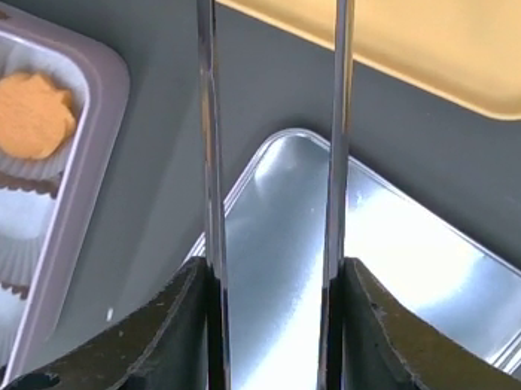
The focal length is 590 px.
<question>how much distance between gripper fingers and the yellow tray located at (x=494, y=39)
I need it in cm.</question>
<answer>19.5 cm</answer>
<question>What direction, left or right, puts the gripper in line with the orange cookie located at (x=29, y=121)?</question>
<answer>Left</answer>
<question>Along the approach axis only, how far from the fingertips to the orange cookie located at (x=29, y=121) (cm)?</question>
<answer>12.4 cm</answer>
